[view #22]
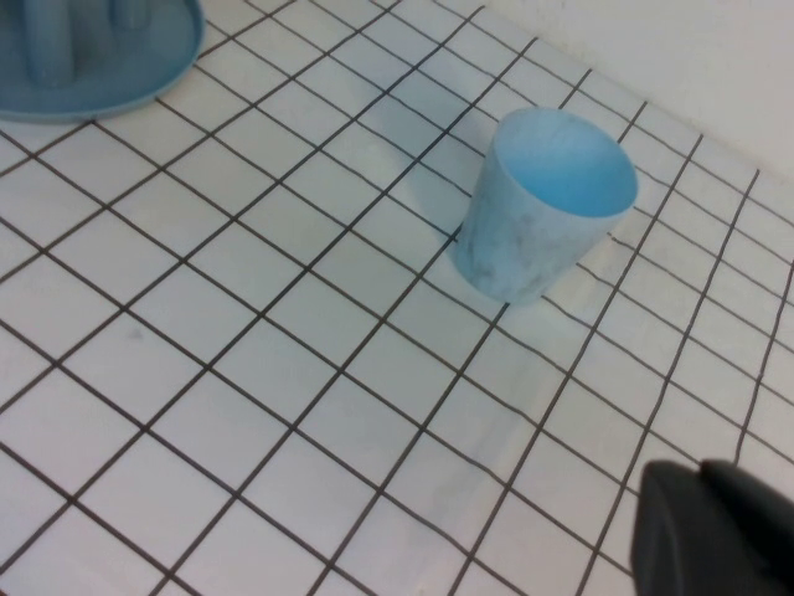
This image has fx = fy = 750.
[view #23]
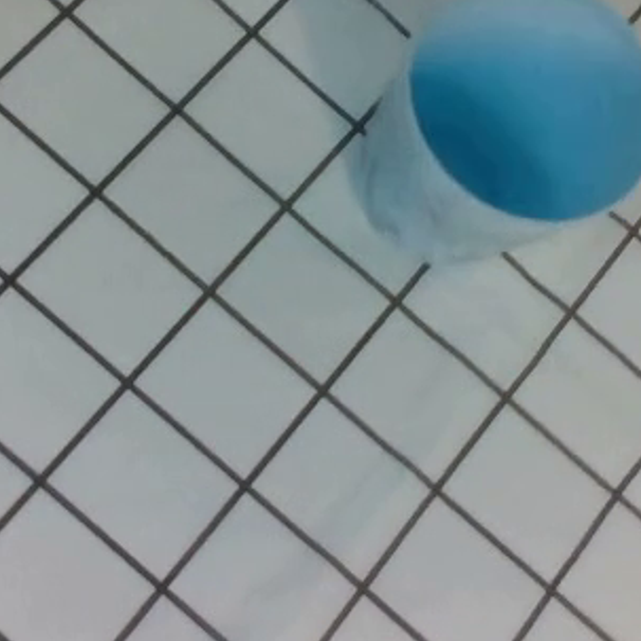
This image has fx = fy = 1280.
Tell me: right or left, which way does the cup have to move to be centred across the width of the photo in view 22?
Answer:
left
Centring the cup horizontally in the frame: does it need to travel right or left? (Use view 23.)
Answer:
left
